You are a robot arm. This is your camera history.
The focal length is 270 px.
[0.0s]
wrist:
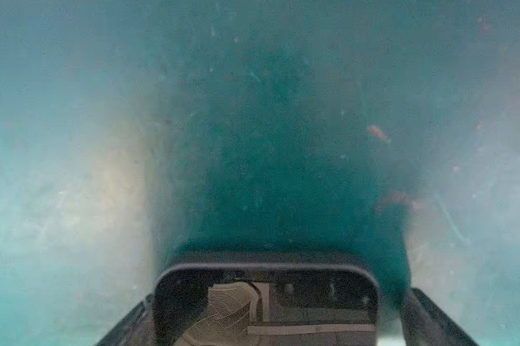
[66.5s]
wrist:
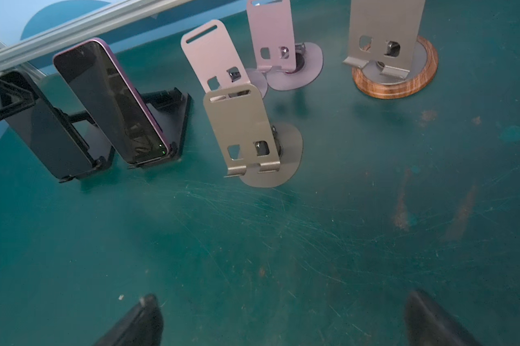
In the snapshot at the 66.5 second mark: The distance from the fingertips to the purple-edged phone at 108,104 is 32 centimetres.
